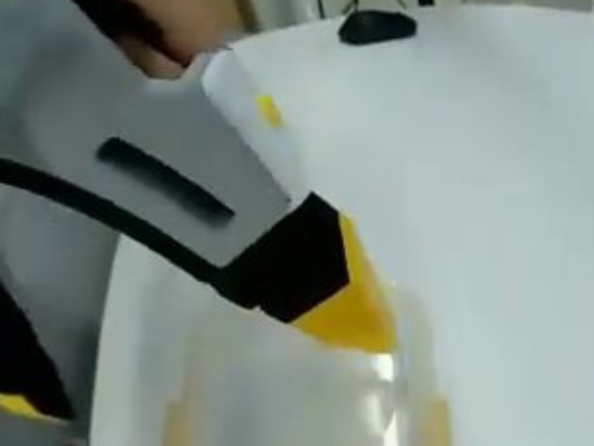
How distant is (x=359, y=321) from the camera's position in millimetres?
103

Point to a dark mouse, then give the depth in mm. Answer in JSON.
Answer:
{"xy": [377, 29], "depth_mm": 486}

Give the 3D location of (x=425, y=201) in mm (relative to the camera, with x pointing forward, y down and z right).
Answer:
(300, -19, 96)

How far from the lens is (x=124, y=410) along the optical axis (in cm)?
24.4

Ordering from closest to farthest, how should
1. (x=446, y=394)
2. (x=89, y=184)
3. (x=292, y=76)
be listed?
(x=89, y=184) < (x=446, y=394) < (x=292, y=76)

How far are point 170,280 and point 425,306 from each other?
19.1cm

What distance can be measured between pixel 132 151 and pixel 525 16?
2.220 feet

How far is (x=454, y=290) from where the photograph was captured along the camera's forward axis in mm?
247

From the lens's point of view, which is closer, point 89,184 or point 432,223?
point 89,184

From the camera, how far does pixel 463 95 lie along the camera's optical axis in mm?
385

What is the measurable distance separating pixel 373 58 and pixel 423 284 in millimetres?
320

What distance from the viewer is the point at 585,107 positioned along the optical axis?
34.9 centimetres

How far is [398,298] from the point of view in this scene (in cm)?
25.2

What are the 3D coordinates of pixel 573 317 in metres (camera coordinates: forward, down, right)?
(0.214, 0.050, 0.178)

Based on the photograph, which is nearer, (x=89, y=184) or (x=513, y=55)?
(x=89, y=184)

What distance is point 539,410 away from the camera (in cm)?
18.4

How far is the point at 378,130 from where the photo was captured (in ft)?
1.21

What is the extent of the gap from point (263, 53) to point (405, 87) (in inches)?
8.91
